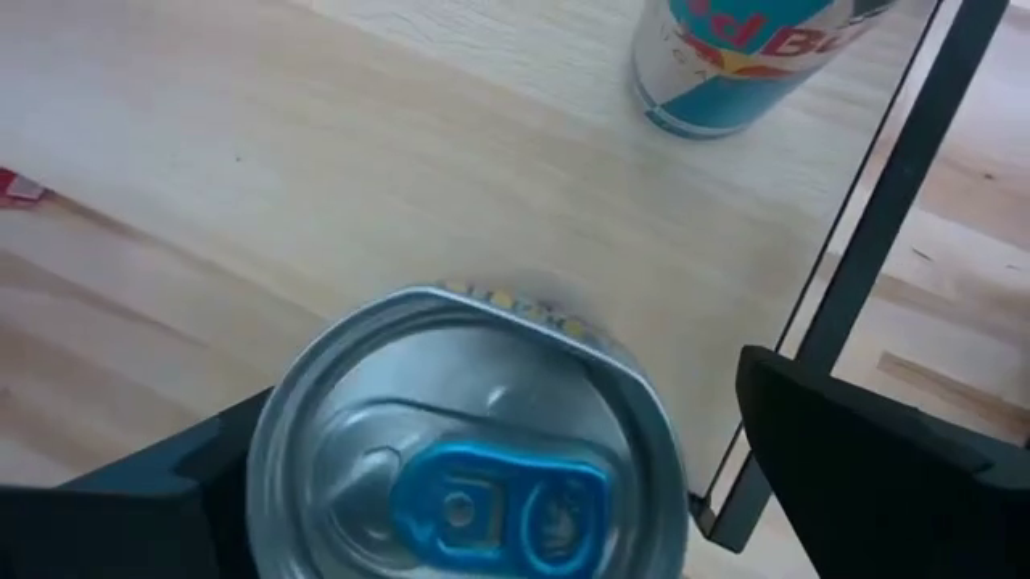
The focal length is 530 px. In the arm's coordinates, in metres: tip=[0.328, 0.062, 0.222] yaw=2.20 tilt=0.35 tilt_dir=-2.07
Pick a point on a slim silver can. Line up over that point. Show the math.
Slim silver can: at (444, 410)
Going straight down, the gripper lands at: (563, 379)
Offset right in the image ≈ -0.013 m
Offset up in the image ≈ 0.004 m
Image right, in the arm's axes = (cos(yaw), sin(yaw)) = (cos(2.20), sin(2.20)) = (-0.589, 0.808)
Image up, in the arm's axes = (-sin(yaw), cos(yaw)) = (-0.808, -0.589)
Move = offset right * image right + offset up * image up = -0.013 * (-0.589, 0.808) + 0.004 * (-0.808, -0.589) = (0.004, -0.013) m
Target = tip + move = (0.328, 0.062) + (0.004, -0.013) = (0.332, 0.049) m
Length of the move = sqrt(0.004^2 + (-0.013)^2) = 0.014 m
Lined up to begin with (within 0.02 m)? 0.014 < 0.02, so yes
